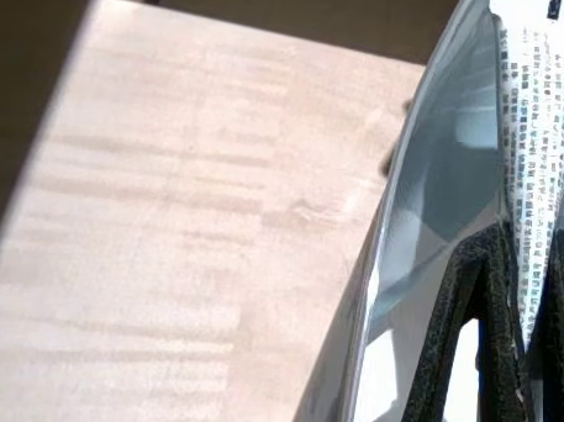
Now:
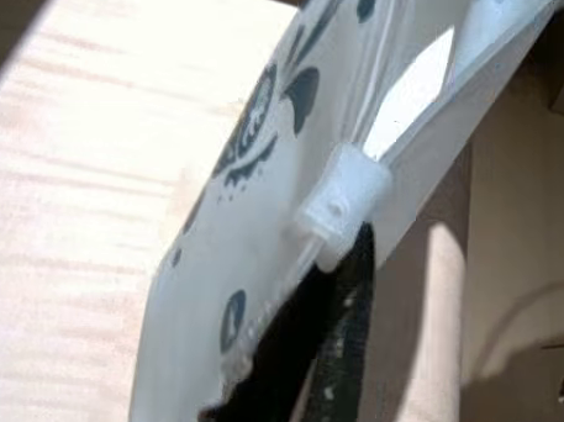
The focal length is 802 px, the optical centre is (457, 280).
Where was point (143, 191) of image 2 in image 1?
[199, 355]
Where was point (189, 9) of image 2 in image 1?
[228, 74]
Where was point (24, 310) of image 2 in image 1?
out of view
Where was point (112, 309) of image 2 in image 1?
out of view
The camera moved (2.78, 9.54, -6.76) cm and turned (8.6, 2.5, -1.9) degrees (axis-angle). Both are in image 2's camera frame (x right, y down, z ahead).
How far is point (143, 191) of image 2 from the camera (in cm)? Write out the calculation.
Same point in image 1: (199, 355)
Lens distortion: small
Corrected for the turn = (199, 355) rotated by (-8.6, -2.5, 1.9) degrees = (148, 472)
Parallax in y = 472 - 191 = 281 px
Pixels from centre = 472 - 280 = 192 px
Depth = (focal length * move down - pixels from centre * move ahead) / parallax = (802 * 9.54 - 192 * (-6.76)) / 281 = (7651.08 - (-1297.92)) / 281 = 8949 / 281 = 31.8 cm
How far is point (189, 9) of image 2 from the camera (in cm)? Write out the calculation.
Same point in image 1: (228, 74)
Lens distortion: small
Corrected for the turn = (228, 74) rotated by (-8.6, -2.5, 1.9) degrees = (201, 189)
Parallax in y = 189 - 9 = 180 px
Pixels from centre = 189 - 280 = -91 px
Depth = (focal length * move down - pixels from centre * move ahead) / parallax = (802 * 9.54 - (-91) * (-6.76)) / 180 = (7651.08 - 615.16) / 180 = 7035.92 / 180 = 39.1 cm
